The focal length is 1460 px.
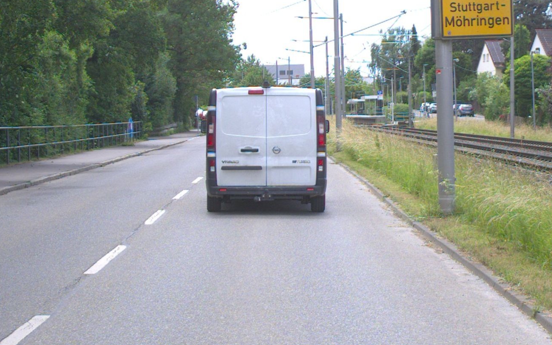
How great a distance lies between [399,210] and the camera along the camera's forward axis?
2384cm

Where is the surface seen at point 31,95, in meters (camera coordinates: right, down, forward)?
(-7.85, -2.46, 47.05)

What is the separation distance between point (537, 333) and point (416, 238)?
26.3 ft

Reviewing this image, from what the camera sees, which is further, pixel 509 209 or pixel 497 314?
pixel 509 209

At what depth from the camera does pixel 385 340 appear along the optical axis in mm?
9926

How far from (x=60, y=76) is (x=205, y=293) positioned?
41.0 m

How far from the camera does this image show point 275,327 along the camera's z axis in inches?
417

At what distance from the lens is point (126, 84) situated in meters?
76.6

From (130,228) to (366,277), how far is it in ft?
20.4

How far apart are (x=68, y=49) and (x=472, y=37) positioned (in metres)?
34.8

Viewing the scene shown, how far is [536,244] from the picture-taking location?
14541 mm

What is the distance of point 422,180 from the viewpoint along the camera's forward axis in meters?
27.9

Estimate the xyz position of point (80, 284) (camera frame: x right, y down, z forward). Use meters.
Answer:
(-1.77, 1.01, 13.33)

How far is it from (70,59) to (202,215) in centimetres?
3293

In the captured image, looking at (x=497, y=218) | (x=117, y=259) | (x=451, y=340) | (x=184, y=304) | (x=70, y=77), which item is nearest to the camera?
(x=451, y=340)

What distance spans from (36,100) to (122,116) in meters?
27.0

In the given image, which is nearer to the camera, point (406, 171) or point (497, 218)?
point (497, 218)

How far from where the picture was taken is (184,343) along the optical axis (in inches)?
384

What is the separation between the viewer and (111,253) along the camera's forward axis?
1615 centimetres

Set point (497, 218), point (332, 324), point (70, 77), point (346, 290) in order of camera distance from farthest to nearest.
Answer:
point (70, 77) → point (497, 218) → point (346, 290) → point (332, 324)

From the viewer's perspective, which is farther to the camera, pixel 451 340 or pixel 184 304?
pixel 184 304

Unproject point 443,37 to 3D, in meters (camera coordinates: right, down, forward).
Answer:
(2.30, -1.84, 19.95)

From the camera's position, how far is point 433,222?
19.7 meters
